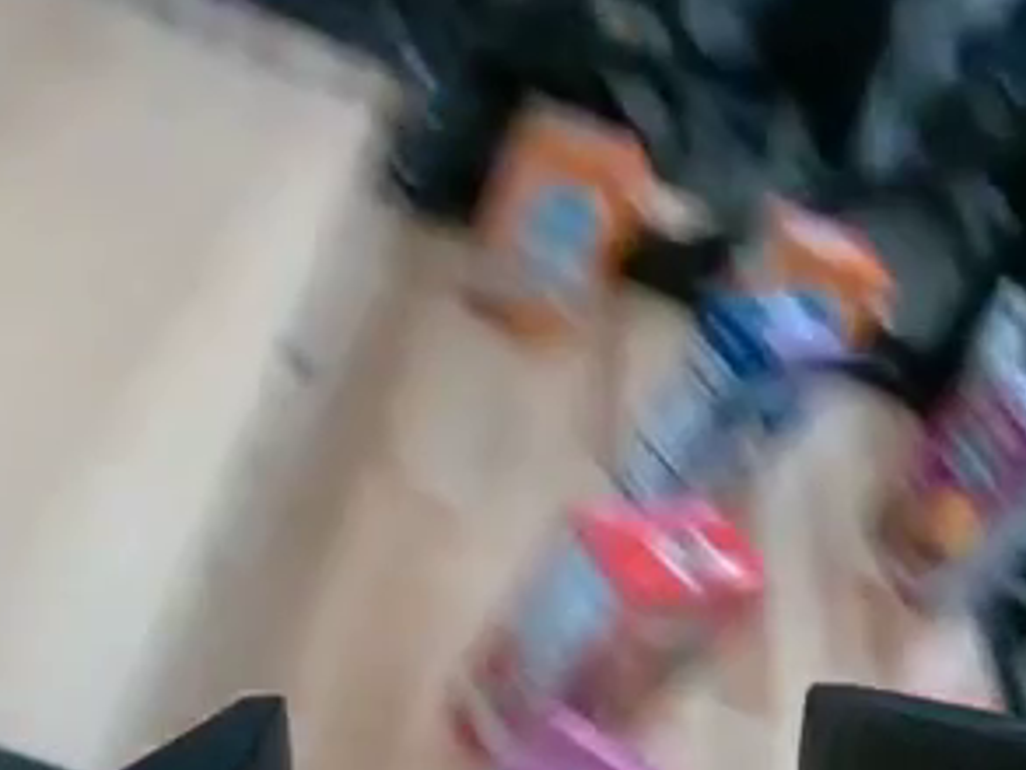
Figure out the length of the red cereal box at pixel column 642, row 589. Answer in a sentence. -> Along its longest axis, the red cereal box at pixel column 642, row 589 measures 132mm.
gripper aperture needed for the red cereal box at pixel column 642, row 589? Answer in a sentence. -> The width of the red cereal box at pixel column 642, row 589 is 64mm.
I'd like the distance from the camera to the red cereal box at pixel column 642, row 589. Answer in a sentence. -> From where the picture was taken, the red cereal box at pixel column 642, row 589 is about 386mm away.
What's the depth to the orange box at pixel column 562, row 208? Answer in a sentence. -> Relative to the camera, the orange box at pixel column 562, row 208 sits at a depth of 695mm.
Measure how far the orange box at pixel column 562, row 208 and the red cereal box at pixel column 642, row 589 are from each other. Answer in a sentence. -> The distance from the orange box at pixel column 562, row 208 to the red cereal box at pixel column 642, row 589 is 381mm.
